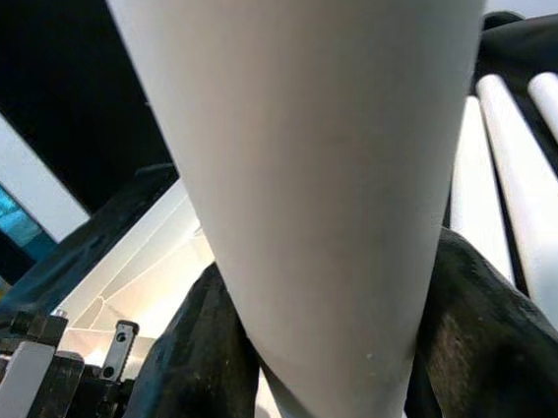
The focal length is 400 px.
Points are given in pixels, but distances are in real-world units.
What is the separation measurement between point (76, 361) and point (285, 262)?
0.18 metres

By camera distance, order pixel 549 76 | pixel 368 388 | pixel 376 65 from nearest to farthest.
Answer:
pixel 376 65 → pixel 368 388 → pixel 549 76

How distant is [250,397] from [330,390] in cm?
1.3

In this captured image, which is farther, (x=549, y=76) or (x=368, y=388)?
(x=549, y=76)

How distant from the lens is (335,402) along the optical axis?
6.9 centimetres

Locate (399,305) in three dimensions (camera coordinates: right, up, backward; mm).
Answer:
(18, -15, -61)

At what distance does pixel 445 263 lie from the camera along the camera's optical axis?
0.07 m

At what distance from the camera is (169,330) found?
6.3 cm

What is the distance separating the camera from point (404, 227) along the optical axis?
0.05 meters

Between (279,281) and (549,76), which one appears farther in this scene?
(549,76)

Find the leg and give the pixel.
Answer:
[320,172]

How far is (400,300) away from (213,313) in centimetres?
2.9

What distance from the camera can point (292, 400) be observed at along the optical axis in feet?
0.24

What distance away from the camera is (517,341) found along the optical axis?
0.06 m

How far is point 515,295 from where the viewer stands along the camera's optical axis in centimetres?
6.1

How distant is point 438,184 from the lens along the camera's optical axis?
2.13 inches

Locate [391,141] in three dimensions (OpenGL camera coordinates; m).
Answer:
(0.015, 0.009, -0.052)

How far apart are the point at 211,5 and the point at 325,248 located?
0.103 feet
